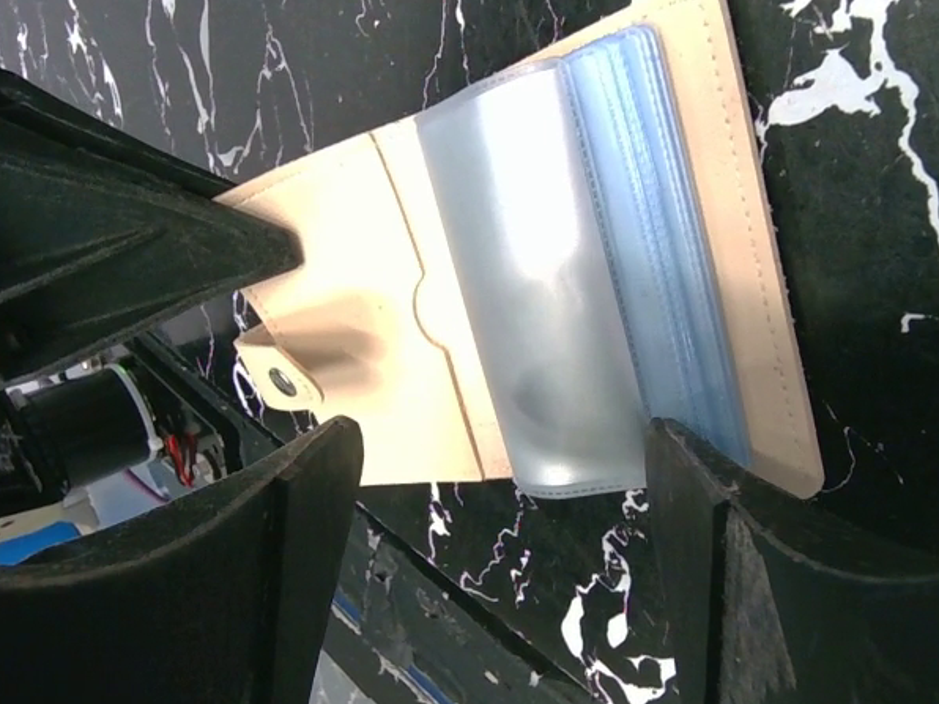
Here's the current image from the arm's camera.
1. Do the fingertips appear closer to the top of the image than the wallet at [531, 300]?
No.
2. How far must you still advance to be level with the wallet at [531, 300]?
Estimated 2.5 centimetres.
